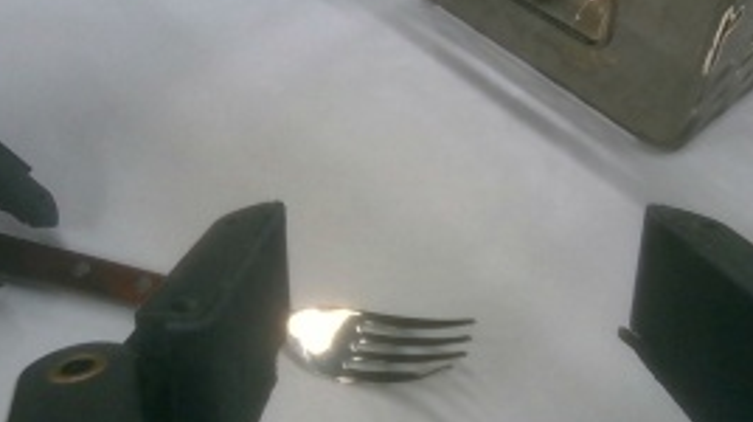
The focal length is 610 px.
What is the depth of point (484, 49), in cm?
27.4
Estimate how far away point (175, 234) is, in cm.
23.3
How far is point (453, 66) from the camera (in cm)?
27.1
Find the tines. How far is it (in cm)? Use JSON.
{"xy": [380, 344], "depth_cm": 19.7}
